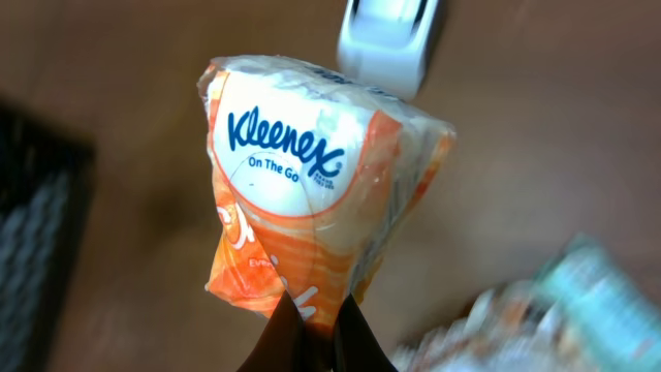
depth of point (435,322): 310 mm
point (227,35) vs point (308,347) farther: Point (227,35)
point (111,224) depth (from camera): 494 mm
depth of point (614,265): 270 mm
3D dist point (170,17) to point (111,224): 338 mm
measured depth of point (170,17): 532 mm
distance camera to point (435,296): 314 mm
